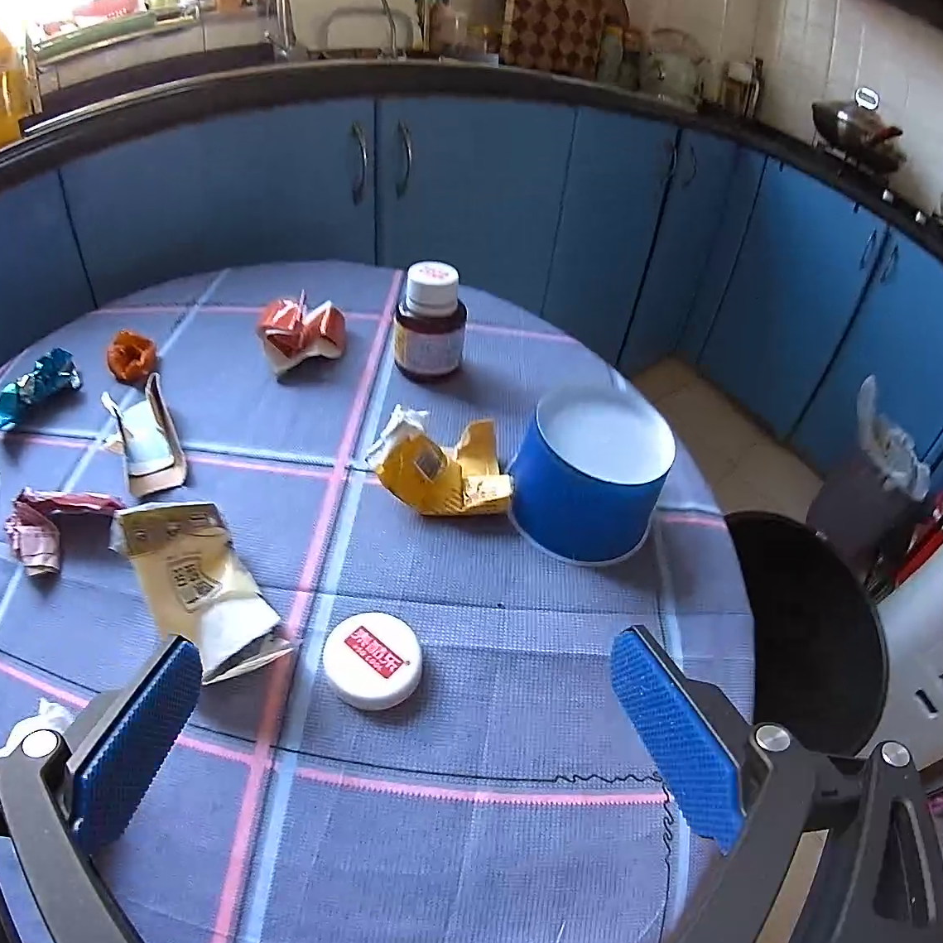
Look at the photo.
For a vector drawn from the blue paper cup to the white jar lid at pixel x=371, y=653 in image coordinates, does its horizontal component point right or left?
left

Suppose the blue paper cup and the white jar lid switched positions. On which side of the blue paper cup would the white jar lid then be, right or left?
right

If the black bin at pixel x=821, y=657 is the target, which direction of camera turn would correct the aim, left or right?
right

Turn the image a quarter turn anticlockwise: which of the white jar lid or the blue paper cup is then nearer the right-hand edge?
the white jar lid

